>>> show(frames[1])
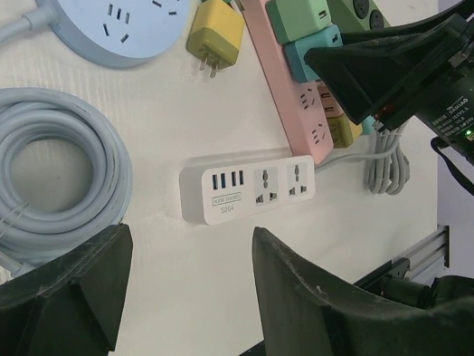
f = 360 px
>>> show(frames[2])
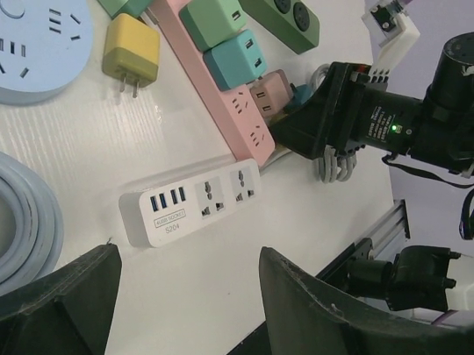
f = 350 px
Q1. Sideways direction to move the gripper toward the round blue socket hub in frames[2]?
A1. Left

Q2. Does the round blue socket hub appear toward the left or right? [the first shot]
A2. Left

